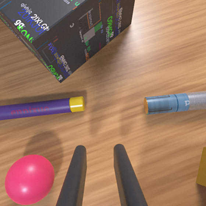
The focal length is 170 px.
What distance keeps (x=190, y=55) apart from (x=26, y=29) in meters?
0.173

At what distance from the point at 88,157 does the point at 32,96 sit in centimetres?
9.2

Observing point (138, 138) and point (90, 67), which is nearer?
point (138, 138)

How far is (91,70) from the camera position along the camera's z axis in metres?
0.197

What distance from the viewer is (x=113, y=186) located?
161mm

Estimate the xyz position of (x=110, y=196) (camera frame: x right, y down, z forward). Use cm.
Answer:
(0.7, 8.8, 15.9)

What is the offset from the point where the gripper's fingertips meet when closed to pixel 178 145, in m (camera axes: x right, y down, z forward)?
(0.078, -0.001, 0.036)

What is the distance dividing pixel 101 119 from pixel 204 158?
0.105 metres

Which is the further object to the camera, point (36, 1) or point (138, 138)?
point (138, 138)

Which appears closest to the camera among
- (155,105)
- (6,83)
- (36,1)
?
(36,1)

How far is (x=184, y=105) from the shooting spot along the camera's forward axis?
6.44 inches

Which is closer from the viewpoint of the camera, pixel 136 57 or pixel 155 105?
pixel 155 105

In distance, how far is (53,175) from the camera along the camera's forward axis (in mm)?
148

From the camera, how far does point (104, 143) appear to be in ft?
0.568

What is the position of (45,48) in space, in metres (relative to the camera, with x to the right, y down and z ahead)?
(-0.046, -0.044, 0.136)

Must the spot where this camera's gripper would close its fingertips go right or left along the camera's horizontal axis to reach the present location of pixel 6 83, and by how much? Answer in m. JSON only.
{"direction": "left", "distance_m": 0.110}

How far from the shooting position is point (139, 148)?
0.558 feet

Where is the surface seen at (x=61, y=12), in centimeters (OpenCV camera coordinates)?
(-3.1, -6.8, 12.8)

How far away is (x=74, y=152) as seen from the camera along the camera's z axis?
4.72 inches

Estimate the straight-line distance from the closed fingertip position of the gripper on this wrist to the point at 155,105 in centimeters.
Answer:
7.3

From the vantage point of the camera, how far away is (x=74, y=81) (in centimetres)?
19.4

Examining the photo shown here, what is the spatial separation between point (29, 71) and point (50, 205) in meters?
0.145

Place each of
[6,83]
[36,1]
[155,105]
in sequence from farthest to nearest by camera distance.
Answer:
[6,83] > [155,105] > [36,1]

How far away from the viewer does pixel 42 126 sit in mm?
181

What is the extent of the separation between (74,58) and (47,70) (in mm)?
44

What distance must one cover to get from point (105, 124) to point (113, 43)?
0.327 ft
